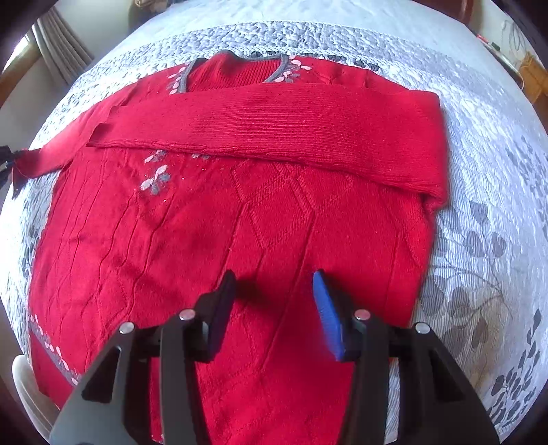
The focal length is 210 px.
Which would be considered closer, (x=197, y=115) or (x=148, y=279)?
(x=148, y=279)

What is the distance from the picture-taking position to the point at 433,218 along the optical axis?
0.126 meters

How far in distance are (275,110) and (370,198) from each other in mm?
113

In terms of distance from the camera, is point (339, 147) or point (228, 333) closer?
point (228, 333)

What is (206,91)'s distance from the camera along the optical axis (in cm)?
20.2

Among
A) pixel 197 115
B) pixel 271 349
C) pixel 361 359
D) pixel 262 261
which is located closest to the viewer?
pixel 361 359

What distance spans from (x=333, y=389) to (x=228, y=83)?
0.312 meters

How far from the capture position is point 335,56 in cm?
21.8

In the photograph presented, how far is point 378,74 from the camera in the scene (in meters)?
0.196

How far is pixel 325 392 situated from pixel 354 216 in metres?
0.115

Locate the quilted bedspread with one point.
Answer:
(486, 192)

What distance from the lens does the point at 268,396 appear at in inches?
3.76

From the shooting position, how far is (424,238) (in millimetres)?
118

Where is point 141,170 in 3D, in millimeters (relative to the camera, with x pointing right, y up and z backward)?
(-127, 52, -168)

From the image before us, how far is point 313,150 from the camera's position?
5.74 inches

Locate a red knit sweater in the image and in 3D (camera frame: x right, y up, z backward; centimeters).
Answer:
(212, 232), at (-4.3, -0.6, -13.9)

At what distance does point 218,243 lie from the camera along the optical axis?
0.136 metres

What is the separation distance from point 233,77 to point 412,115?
0.702 ft

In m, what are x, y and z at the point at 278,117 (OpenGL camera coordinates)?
(0.003, 0.092, -0.164)
